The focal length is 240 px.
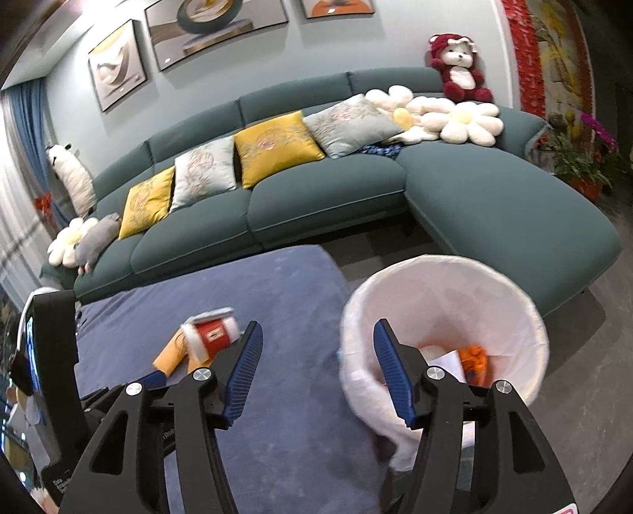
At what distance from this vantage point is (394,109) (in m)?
1.208

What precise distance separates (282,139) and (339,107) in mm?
367

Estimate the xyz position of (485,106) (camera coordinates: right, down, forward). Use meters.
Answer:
(0.996, -0.950, 0.974)

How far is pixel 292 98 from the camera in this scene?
125.9 centimetres

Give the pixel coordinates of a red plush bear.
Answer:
(459,69)

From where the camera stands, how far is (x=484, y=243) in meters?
0.531

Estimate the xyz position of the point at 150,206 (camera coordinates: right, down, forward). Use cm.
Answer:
(-99.2, -34.7, 116.9)

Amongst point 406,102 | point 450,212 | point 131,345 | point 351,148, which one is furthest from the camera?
point 406,102

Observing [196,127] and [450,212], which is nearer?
[450,212]

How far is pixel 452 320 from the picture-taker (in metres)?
0.363

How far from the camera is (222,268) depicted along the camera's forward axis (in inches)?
23.08

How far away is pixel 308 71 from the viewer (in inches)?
49.29

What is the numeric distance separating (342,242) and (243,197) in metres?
0.550

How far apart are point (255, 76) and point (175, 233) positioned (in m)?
1.145

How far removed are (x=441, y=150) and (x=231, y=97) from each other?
1.338 metres

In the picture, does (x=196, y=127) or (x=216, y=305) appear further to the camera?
(x=196, y=127)

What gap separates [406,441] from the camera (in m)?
0.198

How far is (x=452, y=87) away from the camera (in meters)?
1.145
